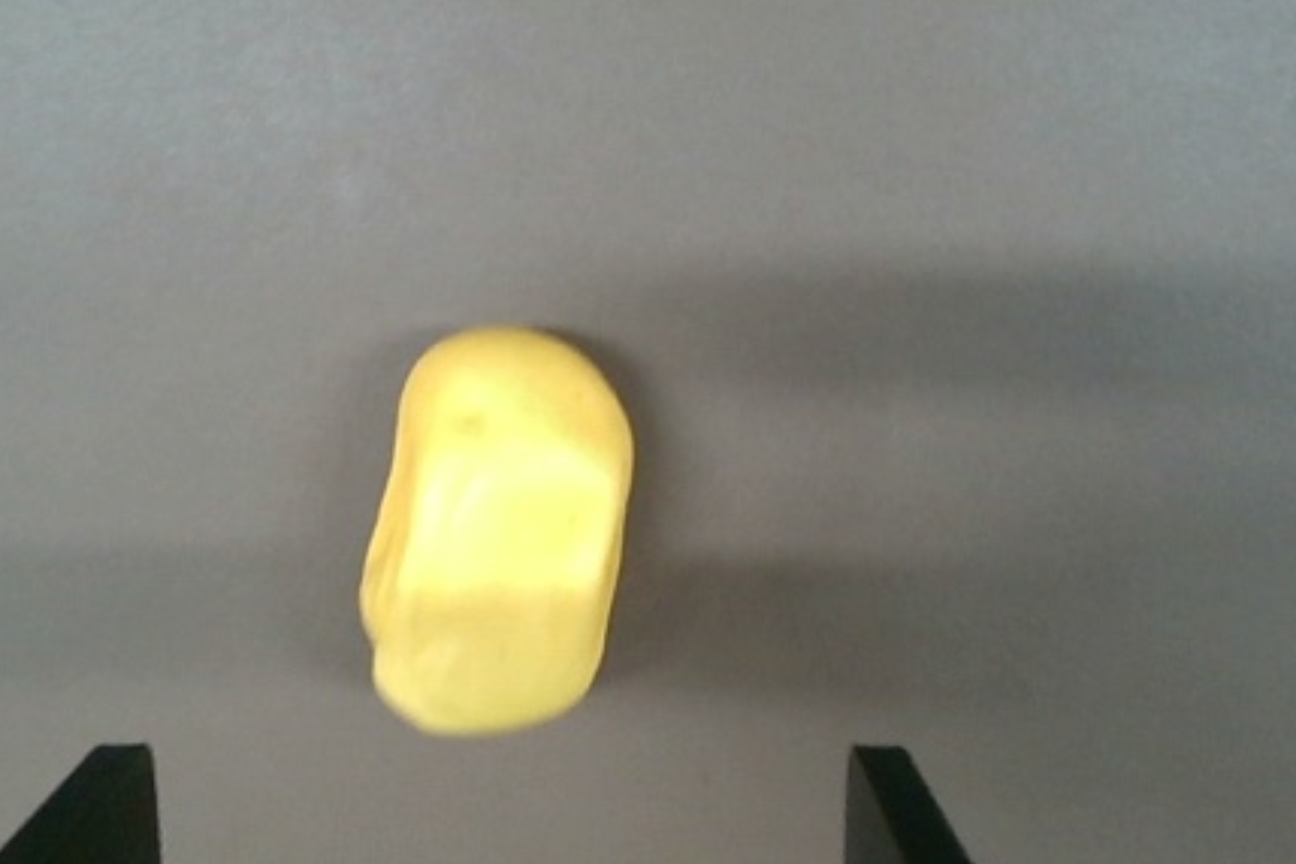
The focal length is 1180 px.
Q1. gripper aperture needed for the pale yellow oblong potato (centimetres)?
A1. The breadth of the pale yellow oblong potato is about 5.5 centimeters.

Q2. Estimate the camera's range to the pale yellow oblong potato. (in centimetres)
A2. Measured from the camera, the pale yellow oblong potato is 25.6 centimeters away.

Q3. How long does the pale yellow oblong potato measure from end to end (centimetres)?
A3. A ruler laid along the pale yellow oblong potato would read about 9.3 centimeters.

